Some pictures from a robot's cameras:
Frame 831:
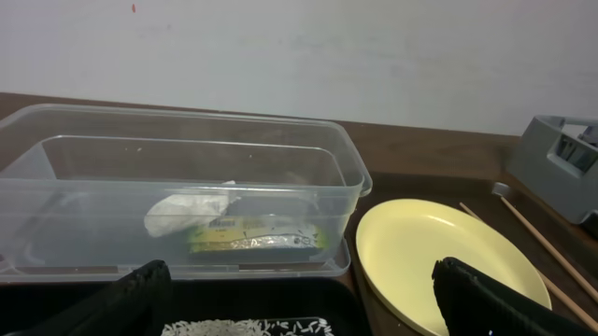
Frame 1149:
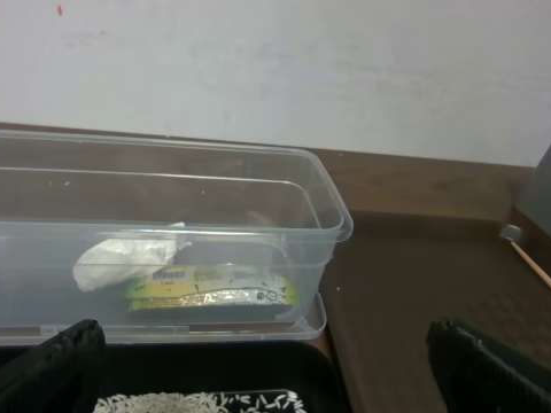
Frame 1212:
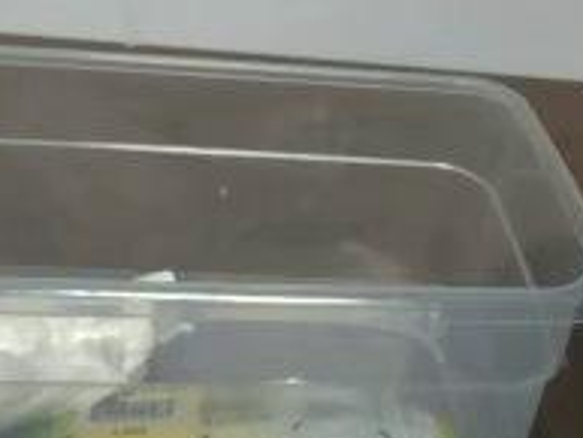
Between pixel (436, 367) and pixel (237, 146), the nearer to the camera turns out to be pixel (436, 367).
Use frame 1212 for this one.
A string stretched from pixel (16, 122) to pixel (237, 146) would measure 3.0 in.
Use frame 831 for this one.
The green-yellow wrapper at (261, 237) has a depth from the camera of 10.9 in.
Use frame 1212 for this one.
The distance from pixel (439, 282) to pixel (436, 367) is 4.7 in.
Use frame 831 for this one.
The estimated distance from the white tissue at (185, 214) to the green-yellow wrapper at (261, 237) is 2.8 in.
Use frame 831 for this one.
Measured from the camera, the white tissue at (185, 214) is 9.7 in away.
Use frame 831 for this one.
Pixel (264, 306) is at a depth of 10.0 in.
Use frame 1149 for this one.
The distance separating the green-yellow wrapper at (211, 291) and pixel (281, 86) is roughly 15.3 in.
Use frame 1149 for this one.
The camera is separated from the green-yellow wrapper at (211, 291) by 10.9 in.
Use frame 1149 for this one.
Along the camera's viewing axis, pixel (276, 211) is 15.0 in out.
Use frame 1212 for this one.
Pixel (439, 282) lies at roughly 14.7 in from the camera.
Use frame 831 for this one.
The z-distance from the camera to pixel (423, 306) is 10.7 in.
